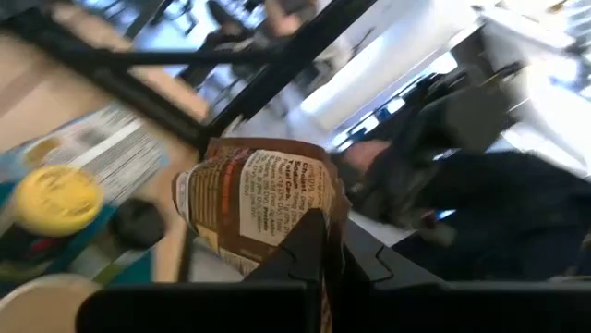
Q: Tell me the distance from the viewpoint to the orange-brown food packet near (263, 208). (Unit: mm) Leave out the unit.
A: 117
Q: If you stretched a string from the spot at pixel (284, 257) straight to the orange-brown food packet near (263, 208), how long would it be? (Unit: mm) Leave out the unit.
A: 51
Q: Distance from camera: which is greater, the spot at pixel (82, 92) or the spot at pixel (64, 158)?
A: spot at pixel (82, 92)
